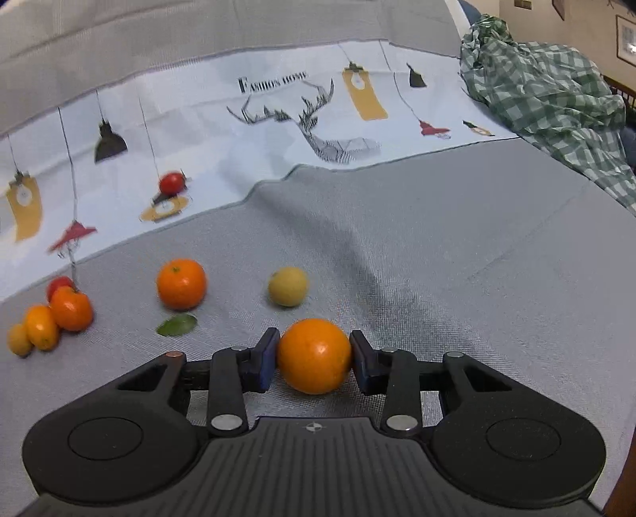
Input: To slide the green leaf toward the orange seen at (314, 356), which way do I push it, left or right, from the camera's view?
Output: right
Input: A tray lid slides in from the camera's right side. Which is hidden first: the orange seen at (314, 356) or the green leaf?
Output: the orange
